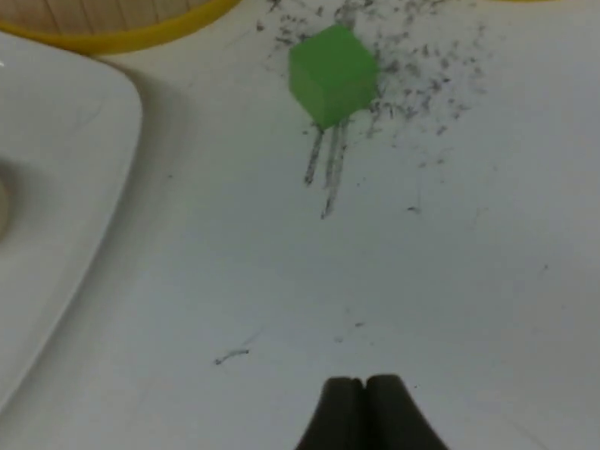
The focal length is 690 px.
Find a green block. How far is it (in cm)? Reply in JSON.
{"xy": [334, 70], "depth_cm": 35.2}
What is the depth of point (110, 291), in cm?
33.5
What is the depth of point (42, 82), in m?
0.37
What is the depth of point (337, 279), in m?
0.34
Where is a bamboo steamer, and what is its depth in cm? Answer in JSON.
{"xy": [95, 9], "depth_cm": 36.2}
